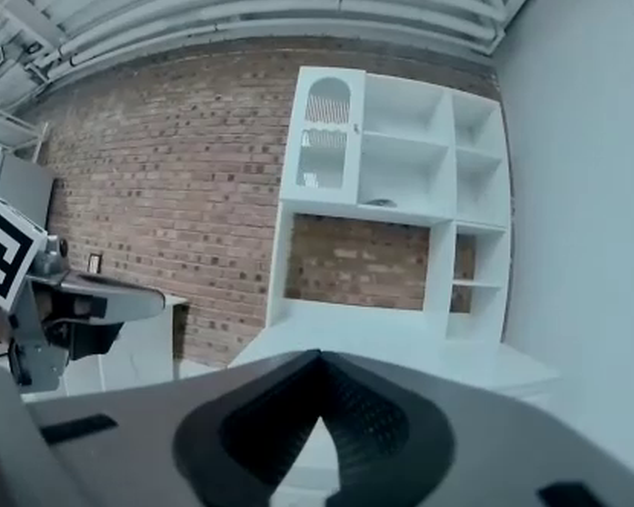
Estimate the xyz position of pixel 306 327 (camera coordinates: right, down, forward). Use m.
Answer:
(-0.045, 0.303, 0.927)

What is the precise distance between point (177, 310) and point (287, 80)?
149.0 cm

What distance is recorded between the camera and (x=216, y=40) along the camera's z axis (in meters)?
1.215

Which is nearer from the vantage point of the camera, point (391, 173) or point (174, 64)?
point (391, 173)

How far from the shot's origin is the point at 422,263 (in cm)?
112.2

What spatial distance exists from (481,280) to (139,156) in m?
2.102

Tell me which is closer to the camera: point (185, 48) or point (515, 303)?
point (515, 303)

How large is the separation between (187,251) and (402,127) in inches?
52.74

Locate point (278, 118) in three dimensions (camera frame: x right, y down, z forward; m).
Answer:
(-0.222, -0.757, 1.178)

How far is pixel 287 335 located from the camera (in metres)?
0.820

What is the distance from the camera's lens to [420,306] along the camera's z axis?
44.01 inches

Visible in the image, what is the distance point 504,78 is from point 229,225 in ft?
6.554

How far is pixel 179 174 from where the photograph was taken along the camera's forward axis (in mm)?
1210

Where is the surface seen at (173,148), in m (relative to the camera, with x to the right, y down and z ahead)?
(-0.881, -0.624, 1.215)

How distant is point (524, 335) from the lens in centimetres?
91.1

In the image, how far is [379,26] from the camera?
1.022 metres

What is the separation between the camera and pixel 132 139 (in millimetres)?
1237

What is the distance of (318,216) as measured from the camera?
115.9 cm

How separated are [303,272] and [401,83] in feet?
3.361

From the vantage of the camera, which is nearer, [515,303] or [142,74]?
[515,303]

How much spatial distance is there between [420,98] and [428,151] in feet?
0.984
